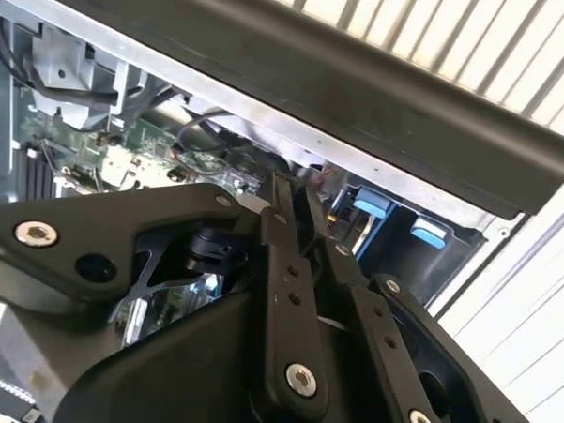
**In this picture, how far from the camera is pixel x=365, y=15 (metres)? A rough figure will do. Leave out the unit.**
0.28

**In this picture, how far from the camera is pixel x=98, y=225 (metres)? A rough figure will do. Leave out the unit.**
0.08

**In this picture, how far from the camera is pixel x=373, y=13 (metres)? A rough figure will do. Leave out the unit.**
0.27

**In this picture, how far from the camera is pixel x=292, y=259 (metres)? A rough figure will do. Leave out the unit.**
0.10

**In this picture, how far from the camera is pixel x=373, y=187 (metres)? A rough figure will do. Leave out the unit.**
0.18

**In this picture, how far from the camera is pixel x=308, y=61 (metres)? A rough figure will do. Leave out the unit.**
0.15

